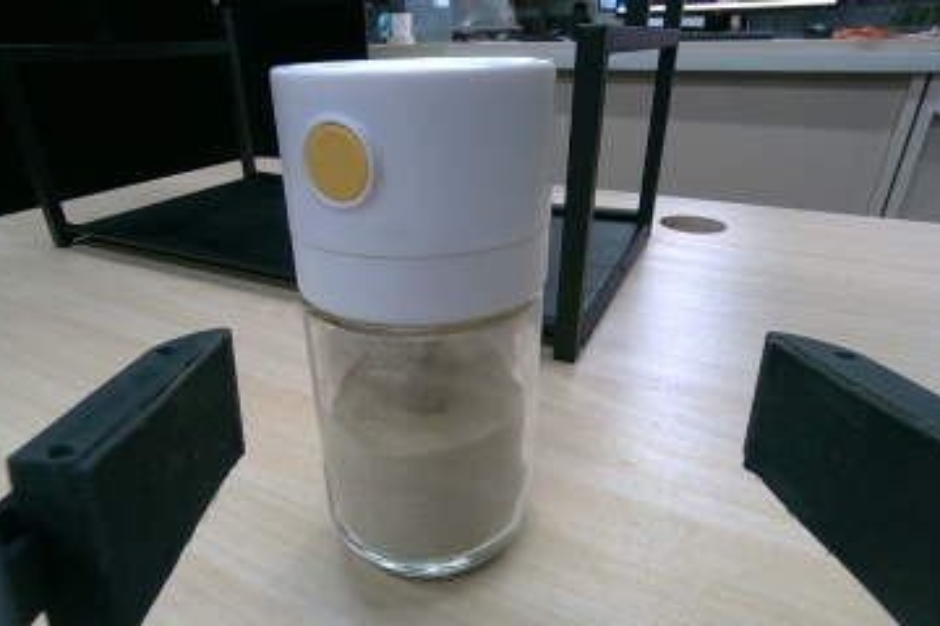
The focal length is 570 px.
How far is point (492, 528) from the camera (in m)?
0.148
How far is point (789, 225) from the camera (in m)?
0.434
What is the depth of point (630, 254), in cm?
35.3
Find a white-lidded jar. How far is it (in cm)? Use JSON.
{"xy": [416, 136], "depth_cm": 9.6}
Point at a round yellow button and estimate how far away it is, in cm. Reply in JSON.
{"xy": [335, 160], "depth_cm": 10.1}
